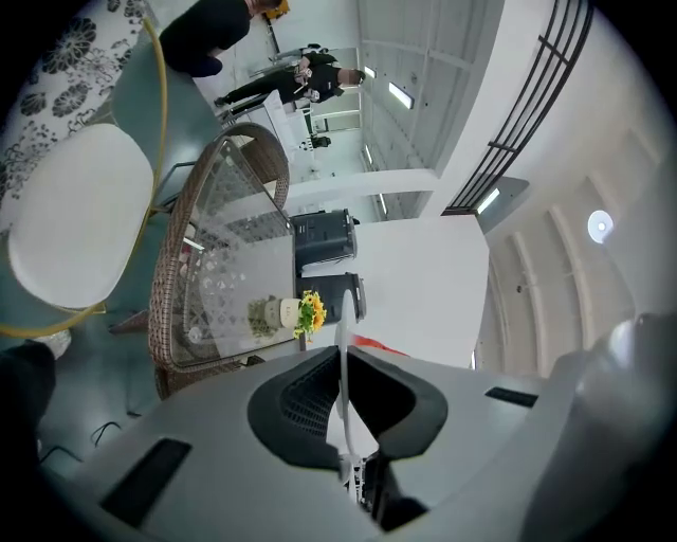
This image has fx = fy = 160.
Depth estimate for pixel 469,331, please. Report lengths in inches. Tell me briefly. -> Pixel 469,331 is at a depth of 81.4 in.
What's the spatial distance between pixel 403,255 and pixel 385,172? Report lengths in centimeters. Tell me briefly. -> Pixel 385,172 lies at a distance from pixel 403,255 of about 129.8 cm.
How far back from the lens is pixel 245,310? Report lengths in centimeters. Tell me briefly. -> In this image, the depth of pixel 245,310 is roughly 42.4 cm.
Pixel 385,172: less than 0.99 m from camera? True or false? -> False
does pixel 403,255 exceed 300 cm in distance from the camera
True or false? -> False
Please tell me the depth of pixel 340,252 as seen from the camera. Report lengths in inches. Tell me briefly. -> From the viewpoint of this photo, pixel 340,252 is 78.0 in away.
